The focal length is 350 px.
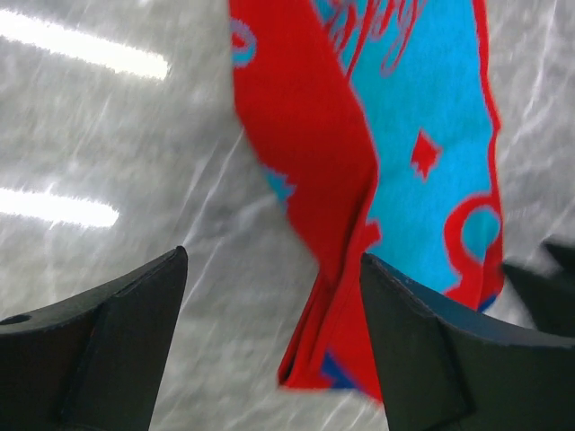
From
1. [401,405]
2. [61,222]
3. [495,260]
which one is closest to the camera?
[401,405]

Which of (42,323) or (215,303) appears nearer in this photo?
(42,323)

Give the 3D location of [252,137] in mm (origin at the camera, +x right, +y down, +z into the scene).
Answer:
(-21, -49, 214)

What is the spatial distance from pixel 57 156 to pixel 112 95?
0.044 m

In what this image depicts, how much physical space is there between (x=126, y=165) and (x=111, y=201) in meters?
0.023

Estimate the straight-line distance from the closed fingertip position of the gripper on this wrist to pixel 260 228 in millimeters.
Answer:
87

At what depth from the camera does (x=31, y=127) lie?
179mm

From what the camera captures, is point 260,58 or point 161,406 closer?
point 260,58

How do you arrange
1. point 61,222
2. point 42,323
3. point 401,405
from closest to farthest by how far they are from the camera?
point 42,323 → point 401,405 → point 61,222

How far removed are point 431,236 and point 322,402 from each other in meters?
0.168

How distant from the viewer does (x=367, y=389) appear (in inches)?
10.34

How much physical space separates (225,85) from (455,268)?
8.61 inches

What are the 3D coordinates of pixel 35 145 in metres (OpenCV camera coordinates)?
(-0.131, -0.038, 0.182)

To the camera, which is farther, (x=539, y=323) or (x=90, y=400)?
(x=539, y=323)

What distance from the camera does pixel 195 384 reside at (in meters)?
0.256

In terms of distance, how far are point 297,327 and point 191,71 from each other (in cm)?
19.0

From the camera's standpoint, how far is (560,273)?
231mm

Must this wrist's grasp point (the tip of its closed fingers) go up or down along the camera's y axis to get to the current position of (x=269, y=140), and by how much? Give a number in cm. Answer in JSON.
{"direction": "up", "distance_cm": 6.5}

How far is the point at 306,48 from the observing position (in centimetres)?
19.9

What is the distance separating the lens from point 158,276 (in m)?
0.118

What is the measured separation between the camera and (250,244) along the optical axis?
9.31 inches

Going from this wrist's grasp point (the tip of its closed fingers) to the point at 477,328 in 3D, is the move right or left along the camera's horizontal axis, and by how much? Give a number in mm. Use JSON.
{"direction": "right", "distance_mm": 46}

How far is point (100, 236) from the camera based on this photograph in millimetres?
205

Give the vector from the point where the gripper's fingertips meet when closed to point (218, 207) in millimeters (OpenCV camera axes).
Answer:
(-37, -24, 73)

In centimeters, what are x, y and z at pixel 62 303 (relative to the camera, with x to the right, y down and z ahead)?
(-5.8, 2.2, 9.0)

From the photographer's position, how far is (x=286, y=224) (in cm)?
24.0

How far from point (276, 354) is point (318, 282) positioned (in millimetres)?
67
